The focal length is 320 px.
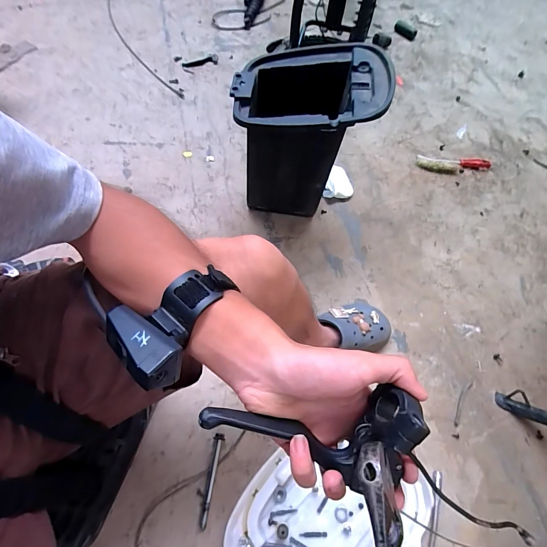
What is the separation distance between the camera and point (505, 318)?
0.792 metres

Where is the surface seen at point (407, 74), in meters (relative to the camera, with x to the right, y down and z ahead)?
(0.500, -0.740, 1.202)

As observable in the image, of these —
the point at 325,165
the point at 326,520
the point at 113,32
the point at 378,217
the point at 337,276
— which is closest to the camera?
the point at 326,520

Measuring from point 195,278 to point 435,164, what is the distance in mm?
1000

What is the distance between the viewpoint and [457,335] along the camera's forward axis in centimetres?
76.3

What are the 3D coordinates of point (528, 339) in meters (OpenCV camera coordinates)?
(0.607, 0.158, 0.768)

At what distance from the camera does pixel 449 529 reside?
0.591 meters

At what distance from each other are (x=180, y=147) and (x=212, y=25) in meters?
0.588

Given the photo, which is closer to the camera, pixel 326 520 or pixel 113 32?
pixel 326 520

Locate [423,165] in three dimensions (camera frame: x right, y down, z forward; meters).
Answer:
(0.468, -0.335, 1.005)

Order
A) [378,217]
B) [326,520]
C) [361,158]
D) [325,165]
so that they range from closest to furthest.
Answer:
[326,520] < [325,165] < [378,217] < [361,158]

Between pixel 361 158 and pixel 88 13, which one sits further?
pixel 88 13

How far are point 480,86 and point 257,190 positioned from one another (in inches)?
41.28

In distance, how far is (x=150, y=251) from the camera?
270 millimetres

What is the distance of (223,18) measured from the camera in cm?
121.7

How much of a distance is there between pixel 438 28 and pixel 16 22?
164.2 cm

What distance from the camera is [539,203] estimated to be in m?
0.971

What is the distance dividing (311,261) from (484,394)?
486 millimetres

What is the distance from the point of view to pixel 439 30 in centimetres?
137.6

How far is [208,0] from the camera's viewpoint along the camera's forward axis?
123.2 centimetres

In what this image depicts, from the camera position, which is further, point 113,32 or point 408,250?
point 113,32

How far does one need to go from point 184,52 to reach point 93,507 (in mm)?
1317

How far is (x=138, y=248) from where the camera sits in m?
0.272
